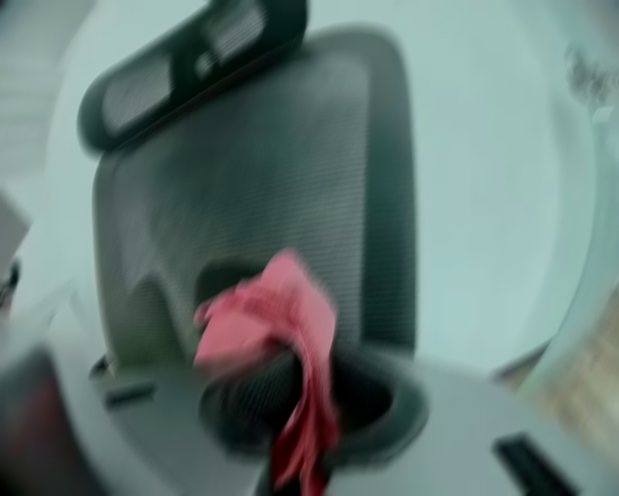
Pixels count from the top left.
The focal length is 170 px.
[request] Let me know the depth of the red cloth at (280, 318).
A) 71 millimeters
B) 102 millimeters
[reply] B
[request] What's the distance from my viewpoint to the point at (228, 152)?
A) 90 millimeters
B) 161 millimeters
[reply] B
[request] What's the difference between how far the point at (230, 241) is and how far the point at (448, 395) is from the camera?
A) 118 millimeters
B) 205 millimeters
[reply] A
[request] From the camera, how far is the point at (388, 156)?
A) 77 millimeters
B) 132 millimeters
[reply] B
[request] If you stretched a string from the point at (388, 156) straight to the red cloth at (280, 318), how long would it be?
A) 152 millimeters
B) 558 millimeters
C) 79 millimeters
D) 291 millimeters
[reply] A
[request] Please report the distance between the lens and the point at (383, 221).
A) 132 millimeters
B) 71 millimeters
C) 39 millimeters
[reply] A
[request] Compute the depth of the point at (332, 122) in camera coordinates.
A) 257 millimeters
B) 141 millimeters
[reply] B
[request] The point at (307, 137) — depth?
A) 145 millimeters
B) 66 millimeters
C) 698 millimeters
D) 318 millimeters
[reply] A
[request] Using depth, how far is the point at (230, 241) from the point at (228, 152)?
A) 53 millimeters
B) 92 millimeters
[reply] B
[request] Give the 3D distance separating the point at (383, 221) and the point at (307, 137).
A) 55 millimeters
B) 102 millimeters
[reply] B
